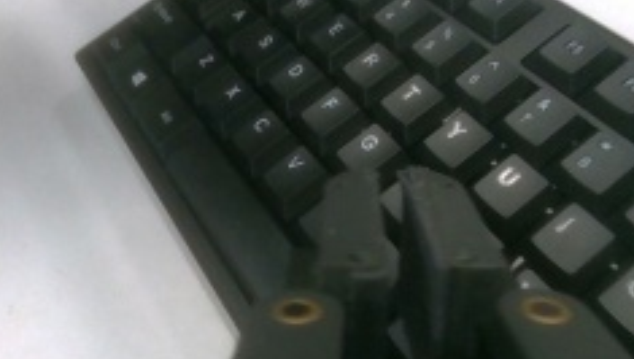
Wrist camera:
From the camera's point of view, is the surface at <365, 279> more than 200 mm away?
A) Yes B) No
B
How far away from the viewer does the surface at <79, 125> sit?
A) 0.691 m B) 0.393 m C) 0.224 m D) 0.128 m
C
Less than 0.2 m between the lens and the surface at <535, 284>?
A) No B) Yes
B
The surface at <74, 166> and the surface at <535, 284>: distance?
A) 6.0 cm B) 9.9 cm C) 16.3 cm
C
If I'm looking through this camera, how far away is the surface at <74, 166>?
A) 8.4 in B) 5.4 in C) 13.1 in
A
